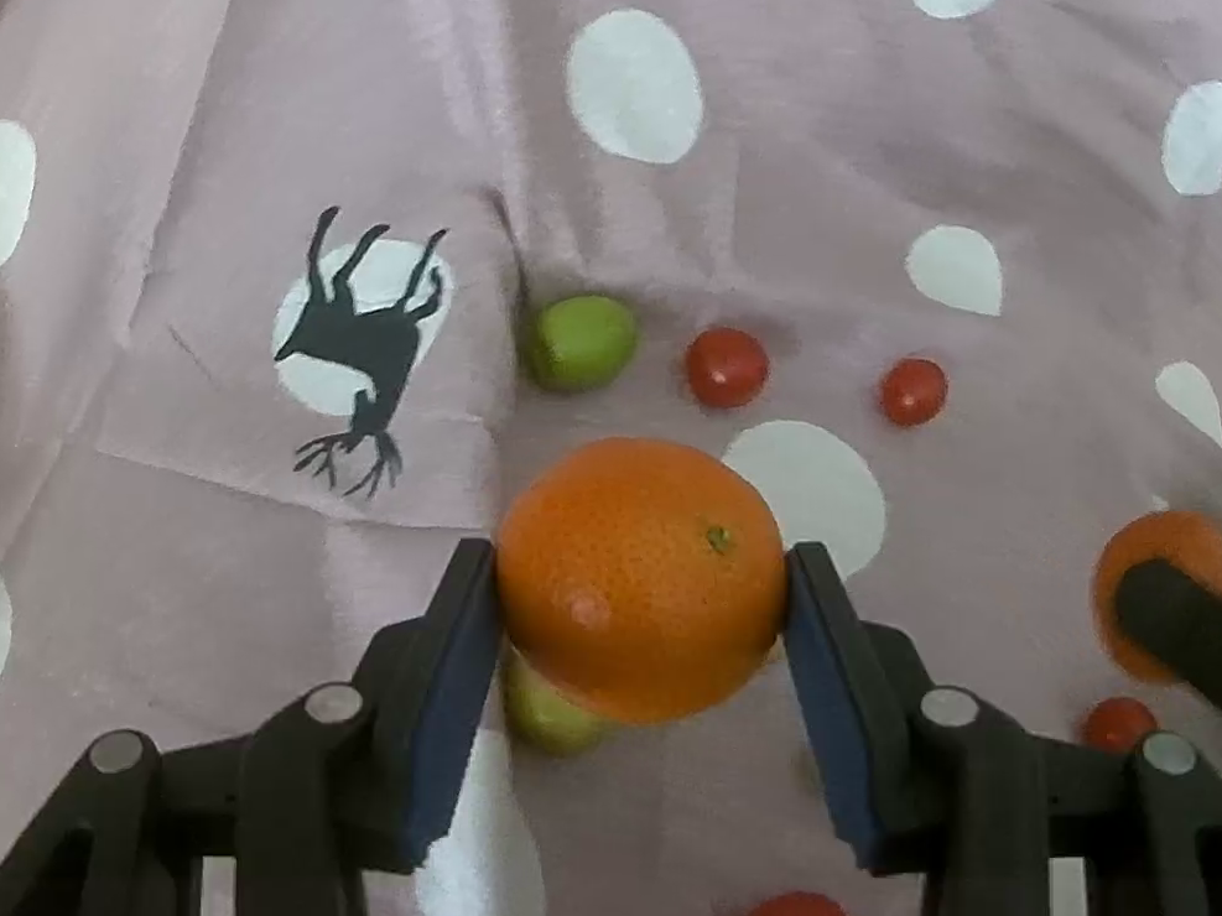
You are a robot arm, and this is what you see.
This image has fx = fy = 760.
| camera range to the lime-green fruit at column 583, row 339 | 26.4 cm. |
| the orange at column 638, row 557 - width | 4.2 cm. |
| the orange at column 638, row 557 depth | 9.9 cm. |
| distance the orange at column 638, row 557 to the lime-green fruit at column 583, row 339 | 17.0 cm. |
